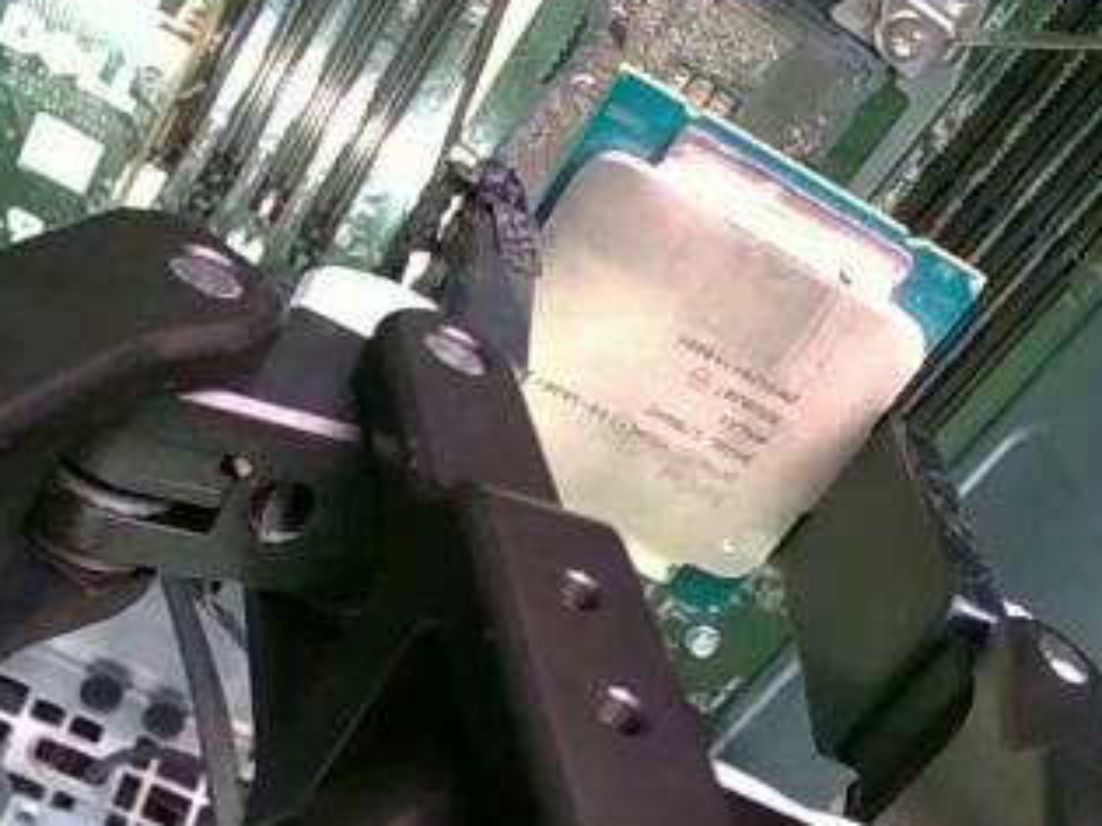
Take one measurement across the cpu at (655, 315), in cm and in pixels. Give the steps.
Actual span ≈ 4.3 cm
Edges: (542, 247), (862, 441)
Span in pixels = √((862 - 542)² + (441 - 247)²) = 374 px
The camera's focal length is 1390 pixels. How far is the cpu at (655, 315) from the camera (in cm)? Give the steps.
Depth = focal length · actual span / span in pixels = 1390 · 4.3 / 374 = 16.0 cm
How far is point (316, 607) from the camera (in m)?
0.114
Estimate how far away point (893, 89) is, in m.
0.251
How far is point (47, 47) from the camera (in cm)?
25.0
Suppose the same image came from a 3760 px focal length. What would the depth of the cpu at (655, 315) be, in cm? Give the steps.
Depth = focal length · actual span / span in pixels = 3760 · 4.3 / 374 = 43.2 cm
